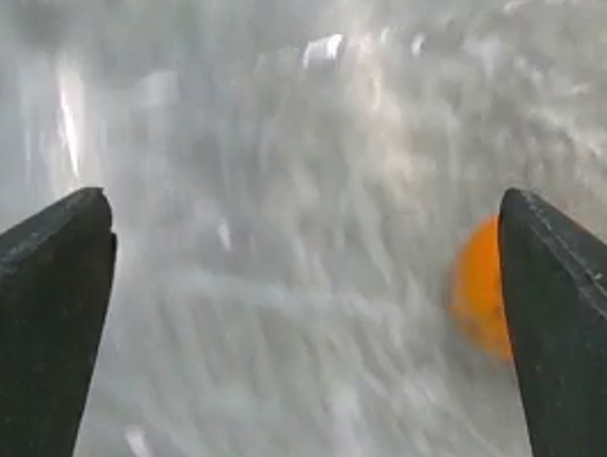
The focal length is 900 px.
Q: Which lies at a shorter distance from the camera: the surface at (528, 282) or the surface at (336, 442)?
A: the surface at (336, 442)
B: the surface at (528, 282)
A: B
Q: If I'm looking through this camera, how far away is the surface at (126, 366)?
A: 0.211 m
B: 0.454 m
C: 0.977 m
A: B
Q: Is the surface at (270, 270) more than 0.3 m from where the picture was taken?
A: No
B: Yes
A: B
Q: Give the 3D distance separating the surface at (270, 270) and the surface at (528, 282).
A: 0.336 m
B: 0.237 m
A: A
Q: distance from camera to the surface at (553, 174)?
A: 0.460 m
B: 0.955 m
A: A
